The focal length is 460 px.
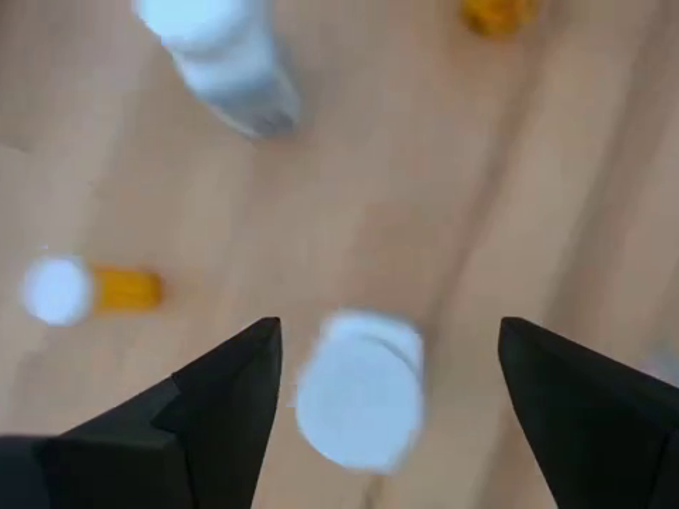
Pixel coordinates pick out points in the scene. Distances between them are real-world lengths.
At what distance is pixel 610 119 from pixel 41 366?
31.7cm

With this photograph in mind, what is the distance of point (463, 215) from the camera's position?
0.725ft

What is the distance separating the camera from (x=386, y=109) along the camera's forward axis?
0.231 metres

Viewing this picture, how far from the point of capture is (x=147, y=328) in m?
0.240

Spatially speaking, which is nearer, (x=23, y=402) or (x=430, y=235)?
(x=430, y=235)

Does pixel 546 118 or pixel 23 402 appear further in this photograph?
pixel 23 402

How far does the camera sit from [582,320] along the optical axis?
20.9 cm

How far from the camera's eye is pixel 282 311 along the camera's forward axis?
0.231m

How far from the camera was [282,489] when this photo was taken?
0.733ft

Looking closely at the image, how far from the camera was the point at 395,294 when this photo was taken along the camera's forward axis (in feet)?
0.731

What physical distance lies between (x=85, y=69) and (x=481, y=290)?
24.6 cm

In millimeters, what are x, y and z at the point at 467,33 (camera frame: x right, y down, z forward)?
(64, -110, 227)

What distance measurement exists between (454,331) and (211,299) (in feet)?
0.404

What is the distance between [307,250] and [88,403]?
143mm

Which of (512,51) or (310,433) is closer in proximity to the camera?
(310,433)

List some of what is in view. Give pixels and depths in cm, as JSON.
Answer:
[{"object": "white-capped bottle", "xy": [360, 392], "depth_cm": 14.0}]

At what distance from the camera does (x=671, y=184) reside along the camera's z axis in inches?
8.17

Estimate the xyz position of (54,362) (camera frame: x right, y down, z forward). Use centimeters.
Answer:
(-15.4, 5.8, 24.7)
